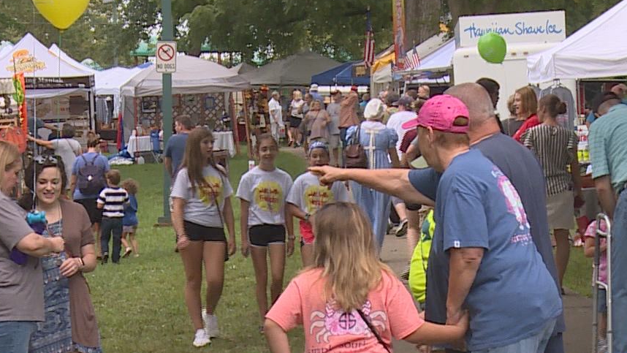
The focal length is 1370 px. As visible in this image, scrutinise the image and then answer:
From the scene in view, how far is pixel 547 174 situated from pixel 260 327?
2.80 meters

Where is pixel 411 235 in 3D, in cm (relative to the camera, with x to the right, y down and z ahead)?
(117, 71, 1658)

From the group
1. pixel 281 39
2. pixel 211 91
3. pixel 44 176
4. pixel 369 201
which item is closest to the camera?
pixel 44 176

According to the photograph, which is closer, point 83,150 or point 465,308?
point 465,308

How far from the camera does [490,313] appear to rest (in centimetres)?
517

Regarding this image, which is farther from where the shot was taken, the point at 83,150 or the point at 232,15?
the point at 232,15

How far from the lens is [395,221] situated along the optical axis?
20.5 m

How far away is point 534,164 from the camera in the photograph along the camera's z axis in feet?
18.5

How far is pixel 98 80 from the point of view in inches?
1755

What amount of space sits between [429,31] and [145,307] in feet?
74.9

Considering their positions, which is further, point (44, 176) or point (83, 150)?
point (83, 150)

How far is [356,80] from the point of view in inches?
1727

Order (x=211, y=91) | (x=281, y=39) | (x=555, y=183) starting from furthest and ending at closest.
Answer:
(x=281, y=39) → (x=211, y=91) → (x=555, y=183)

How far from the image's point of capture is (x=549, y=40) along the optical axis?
23844 millimetres

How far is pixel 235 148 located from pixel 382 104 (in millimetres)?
24195

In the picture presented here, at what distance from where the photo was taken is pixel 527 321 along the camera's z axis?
17.0 feet

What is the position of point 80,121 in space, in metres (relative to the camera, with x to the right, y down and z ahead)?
(-7.44, -1.76, 43.66)

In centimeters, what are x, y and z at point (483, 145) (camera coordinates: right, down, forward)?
(68, -12, 559)

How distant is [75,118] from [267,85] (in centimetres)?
653

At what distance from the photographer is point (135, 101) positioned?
1680 inches

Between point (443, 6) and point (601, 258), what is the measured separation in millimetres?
36384

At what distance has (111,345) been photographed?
1162 cm

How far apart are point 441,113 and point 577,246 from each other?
39.0 feet
